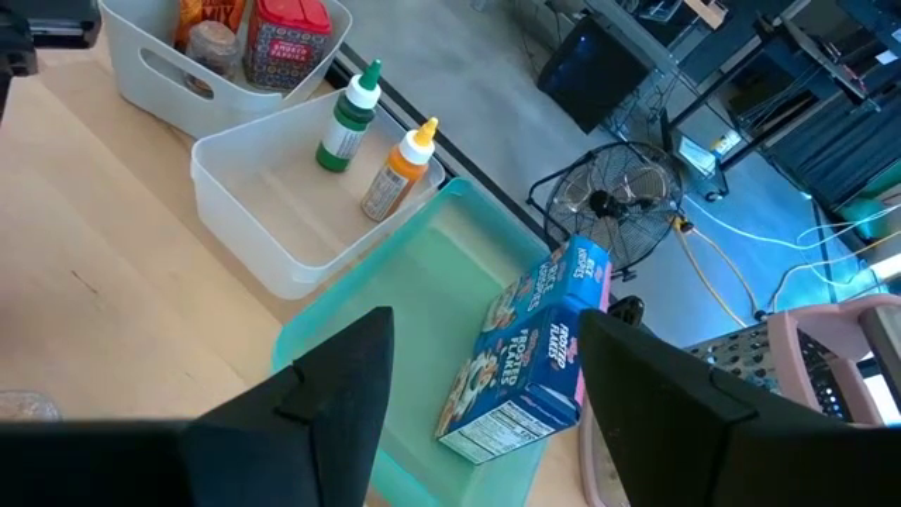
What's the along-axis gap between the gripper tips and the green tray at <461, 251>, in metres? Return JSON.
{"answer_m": 0.352}
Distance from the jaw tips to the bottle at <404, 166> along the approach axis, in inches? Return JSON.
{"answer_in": 11.7}
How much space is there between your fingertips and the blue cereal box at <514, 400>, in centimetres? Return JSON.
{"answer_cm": 19.0}
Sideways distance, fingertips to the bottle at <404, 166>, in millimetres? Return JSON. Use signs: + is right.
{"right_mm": -49}
